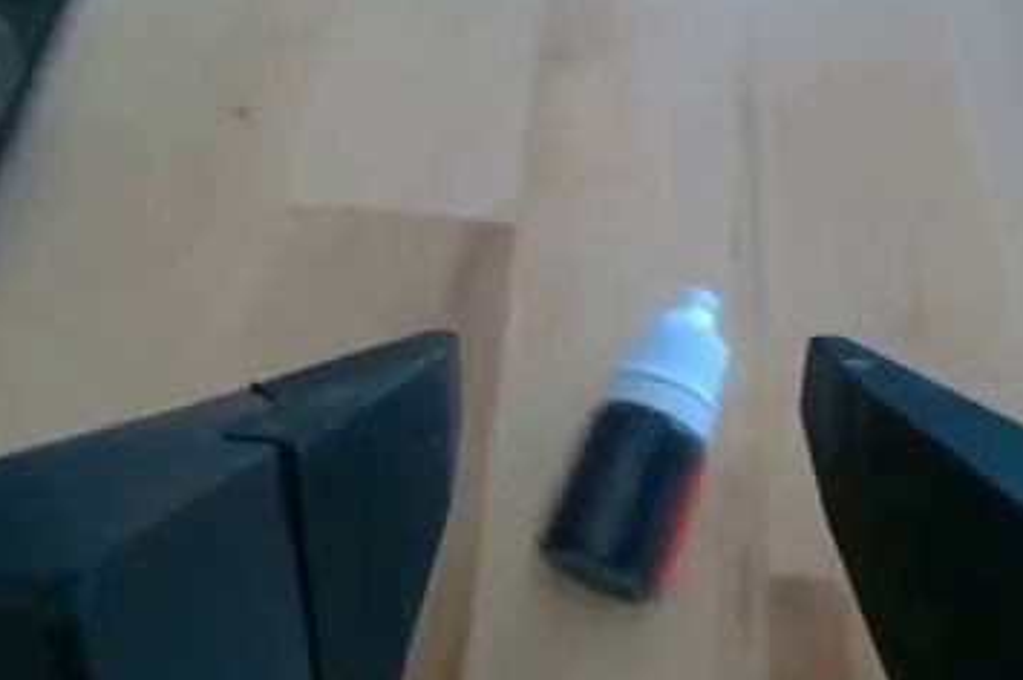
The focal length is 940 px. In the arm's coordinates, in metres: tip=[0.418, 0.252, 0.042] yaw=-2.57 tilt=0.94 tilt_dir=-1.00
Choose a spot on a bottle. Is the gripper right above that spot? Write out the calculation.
Bottle: pixel (612, 537)
Where the gripper would land: (630, 466)
Offset right in the picture ~ -0.003 m
Offset up in the picture ~ -0.011 m
Picture right, in the arm's axes = (cos(yaw), sin(yaw)) = (cos(-2.57), sin(-2.57)) = (-0.841, -0.541)
Picture up, in the arm's axes = (-sin(yaw), cos(yaw)) = (0.541, -0.841)
Move = offset right * picture right + offset up * picture up = -0.003 * (-0.841, -0.541) + (-0.011) * (0.541, -0.841) = (-0.003, 0.011) m
Goal = tip + move = (0.418, 0.252) + (-0.003, 0.011) = (0.415, 0.263) m
Distance to move = sqrt((-0.003)**2 + 0.011**2) = 0.011 m
Lined up (within 0.02 m)? 0.011 < 0.02, so yes
